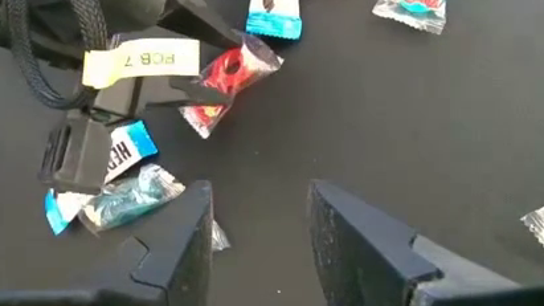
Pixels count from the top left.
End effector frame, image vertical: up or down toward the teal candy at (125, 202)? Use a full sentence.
Pointing the TCP at the teal candy at (125, 202) means moving it in the image down.

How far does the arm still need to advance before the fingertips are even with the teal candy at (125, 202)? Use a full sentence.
Measured along the approach axis, the fingertips are short of the teal candy at (125, 202) by 14.7 centimeters.

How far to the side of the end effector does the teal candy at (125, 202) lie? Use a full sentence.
I need to move sideways to line up with the teal candy at (125, 202), and the move is 7.6 centimeters left.

